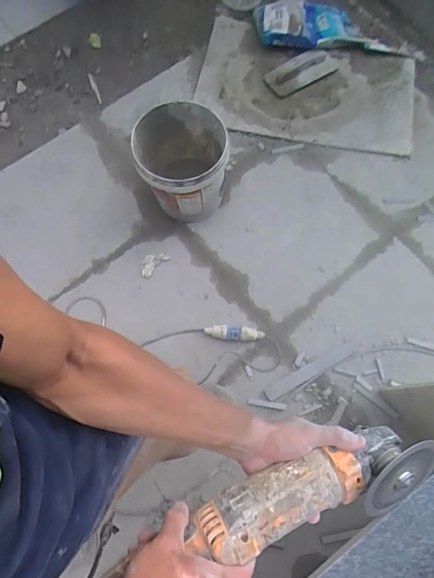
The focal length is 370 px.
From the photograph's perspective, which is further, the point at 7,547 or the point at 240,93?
the point at 240,93

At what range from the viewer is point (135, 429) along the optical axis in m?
0.365

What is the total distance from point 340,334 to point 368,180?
554 mm

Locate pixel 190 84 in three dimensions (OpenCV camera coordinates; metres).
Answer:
(-0.100, -0.760, 1.371)

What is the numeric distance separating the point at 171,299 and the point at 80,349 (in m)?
0.946

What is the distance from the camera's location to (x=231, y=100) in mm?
1287

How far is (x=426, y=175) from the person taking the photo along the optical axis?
128.6 centimetres

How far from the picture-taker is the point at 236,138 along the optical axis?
1.304m

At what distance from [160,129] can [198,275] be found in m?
0.479

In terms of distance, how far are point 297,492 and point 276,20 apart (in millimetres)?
1447

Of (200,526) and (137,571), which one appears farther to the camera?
(200,526)

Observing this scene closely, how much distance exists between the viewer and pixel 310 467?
0.394 metres

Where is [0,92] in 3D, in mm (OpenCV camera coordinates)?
(-929, -843, 1583)

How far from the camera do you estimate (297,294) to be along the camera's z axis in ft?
4.069

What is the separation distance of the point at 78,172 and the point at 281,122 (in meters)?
0.783

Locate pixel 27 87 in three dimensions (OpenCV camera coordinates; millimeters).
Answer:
(-794, -848, 1551)

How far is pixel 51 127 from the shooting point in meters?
1.485

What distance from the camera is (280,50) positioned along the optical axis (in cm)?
128.6

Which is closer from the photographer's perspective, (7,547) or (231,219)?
(7,547)

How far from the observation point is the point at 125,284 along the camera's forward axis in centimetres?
127.5

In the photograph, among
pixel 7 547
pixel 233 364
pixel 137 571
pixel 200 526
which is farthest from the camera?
pixel 233 364

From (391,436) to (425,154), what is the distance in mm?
1223

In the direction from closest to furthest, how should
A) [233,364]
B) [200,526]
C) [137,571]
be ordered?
[137,571] → [200,526] → [233,364]
